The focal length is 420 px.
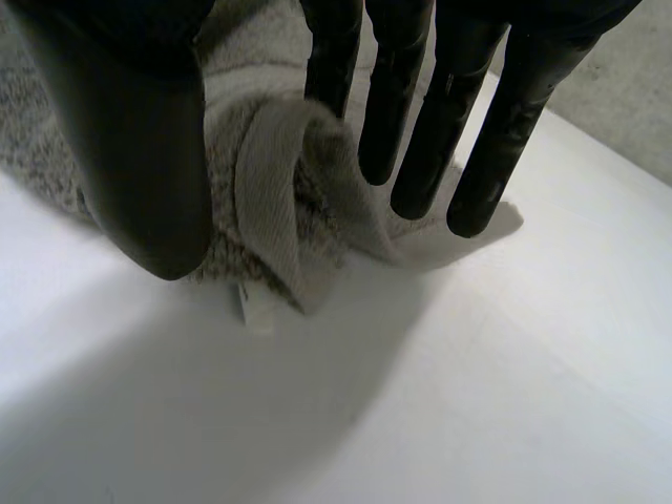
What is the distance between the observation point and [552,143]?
1.716ft

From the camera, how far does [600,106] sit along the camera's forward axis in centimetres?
58.8

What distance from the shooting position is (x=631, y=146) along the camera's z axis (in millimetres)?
584

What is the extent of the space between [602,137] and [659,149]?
0.07 meters

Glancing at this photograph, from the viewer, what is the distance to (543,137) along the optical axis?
526 mm

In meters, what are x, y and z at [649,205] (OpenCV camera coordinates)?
(0.381, -0.052, 0.492)

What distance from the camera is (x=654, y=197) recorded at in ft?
1.69

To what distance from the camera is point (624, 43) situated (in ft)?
1.80

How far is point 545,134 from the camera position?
1.757 feet

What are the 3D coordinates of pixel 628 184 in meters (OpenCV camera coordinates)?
(0.376, -0.082, 0.520)

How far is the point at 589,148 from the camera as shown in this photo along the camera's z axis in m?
0.56

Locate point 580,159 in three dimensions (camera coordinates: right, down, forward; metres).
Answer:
(0.312, -0.113, 0.518)

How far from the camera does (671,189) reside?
0.56 meters
